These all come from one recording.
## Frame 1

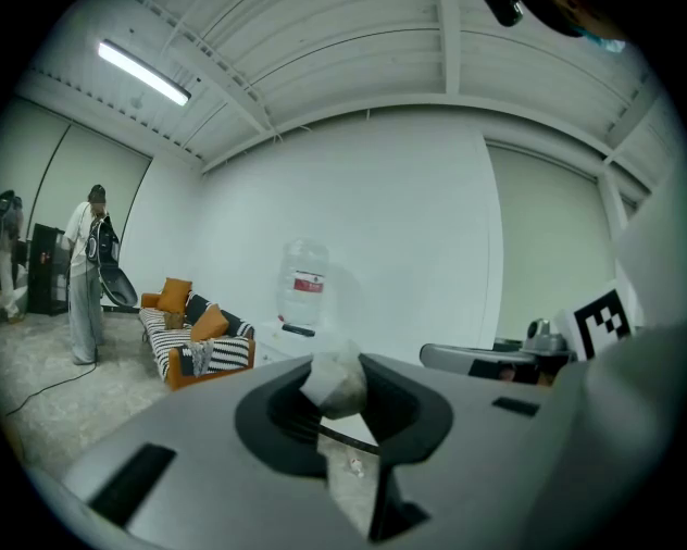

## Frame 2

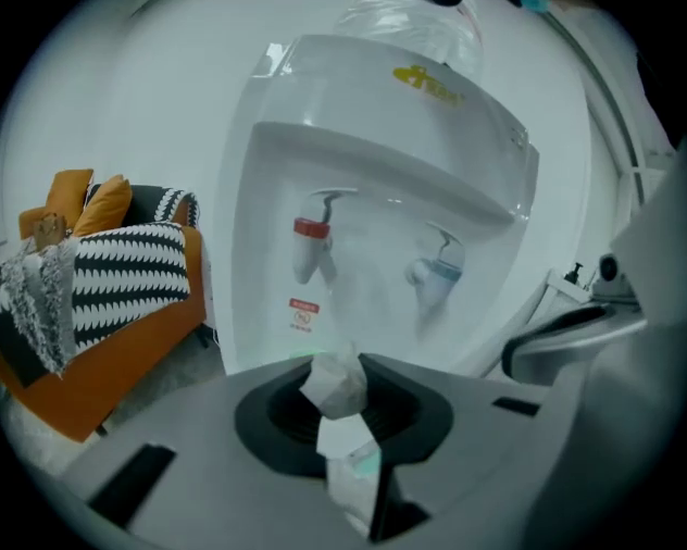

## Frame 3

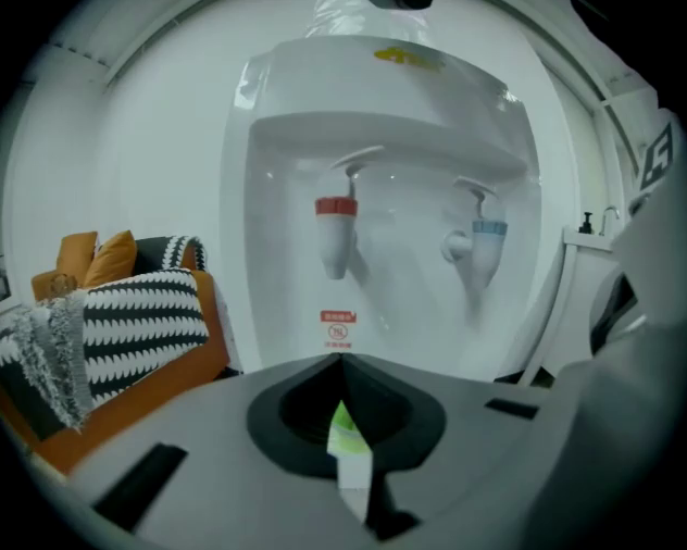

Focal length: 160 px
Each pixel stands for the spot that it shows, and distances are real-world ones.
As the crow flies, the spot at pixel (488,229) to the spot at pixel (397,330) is 0.119 meters.
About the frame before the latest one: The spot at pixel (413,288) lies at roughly 0.168 meters from the camera.
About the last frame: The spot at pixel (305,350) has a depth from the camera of 0.161 meters.
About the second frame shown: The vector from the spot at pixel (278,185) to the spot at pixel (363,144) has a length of 0.074 meters.
